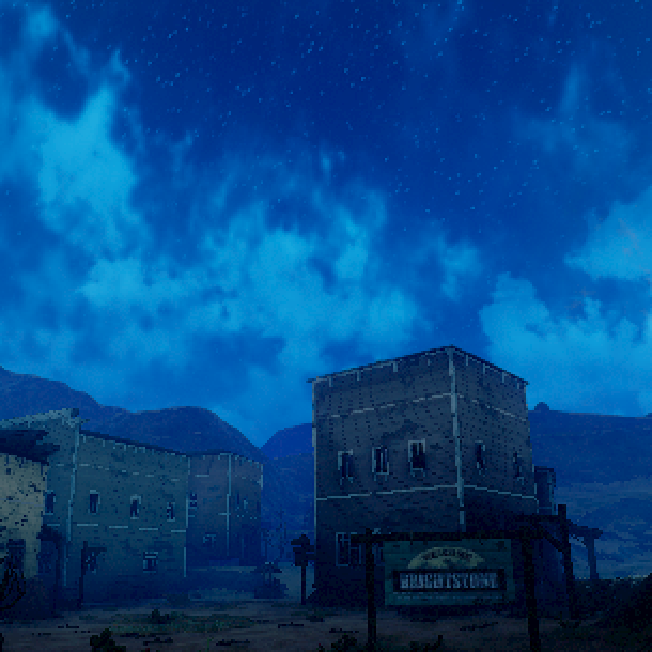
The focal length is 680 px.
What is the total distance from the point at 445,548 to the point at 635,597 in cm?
483

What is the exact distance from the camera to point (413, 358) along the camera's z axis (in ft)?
105

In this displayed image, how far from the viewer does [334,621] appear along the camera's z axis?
838 inches

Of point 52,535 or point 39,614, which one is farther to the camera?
point 52,535

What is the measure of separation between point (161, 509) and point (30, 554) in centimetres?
2048

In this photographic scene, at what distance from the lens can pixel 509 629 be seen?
52.0 feet

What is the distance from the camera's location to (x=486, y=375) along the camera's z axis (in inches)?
1306

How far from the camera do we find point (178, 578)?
5281 centimetres

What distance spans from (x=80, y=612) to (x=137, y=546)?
18.5m

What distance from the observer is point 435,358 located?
31220mm

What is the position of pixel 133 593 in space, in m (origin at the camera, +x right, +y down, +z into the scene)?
(-14.01, 19.66, 48.61)

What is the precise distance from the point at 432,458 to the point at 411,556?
1763 centimetres

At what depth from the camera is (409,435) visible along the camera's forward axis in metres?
31.0

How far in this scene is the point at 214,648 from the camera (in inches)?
552

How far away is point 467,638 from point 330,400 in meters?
19.3

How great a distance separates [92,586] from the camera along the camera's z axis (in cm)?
4526

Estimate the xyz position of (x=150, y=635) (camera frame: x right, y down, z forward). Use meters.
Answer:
(-4.45, 7.95, 16.91)

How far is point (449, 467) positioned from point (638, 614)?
15.6m

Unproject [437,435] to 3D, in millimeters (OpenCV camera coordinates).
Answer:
(4904, 4964, 30086)
